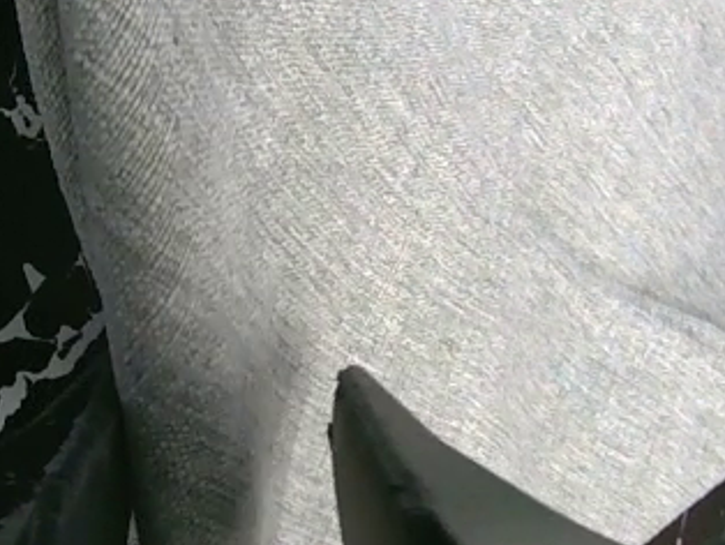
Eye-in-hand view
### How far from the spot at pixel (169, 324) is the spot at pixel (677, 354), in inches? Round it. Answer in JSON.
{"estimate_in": 7}

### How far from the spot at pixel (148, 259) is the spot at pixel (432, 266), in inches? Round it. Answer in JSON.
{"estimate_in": 3}

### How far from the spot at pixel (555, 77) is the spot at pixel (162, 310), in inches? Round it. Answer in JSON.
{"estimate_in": 5}

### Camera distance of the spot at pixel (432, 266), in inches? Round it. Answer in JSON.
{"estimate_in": 8}

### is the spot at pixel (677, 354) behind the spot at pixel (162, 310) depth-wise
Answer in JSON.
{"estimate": true}

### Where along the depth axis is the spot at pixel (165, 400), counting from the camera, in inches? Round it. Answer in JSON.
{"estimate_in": 5}

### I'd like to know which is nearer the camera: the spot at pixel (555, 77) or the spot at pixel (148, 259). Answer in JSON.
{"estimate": "spot at pixel (148, 259)"}

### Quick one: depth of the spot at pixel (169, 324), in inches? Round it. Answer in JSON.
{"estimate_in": 5}

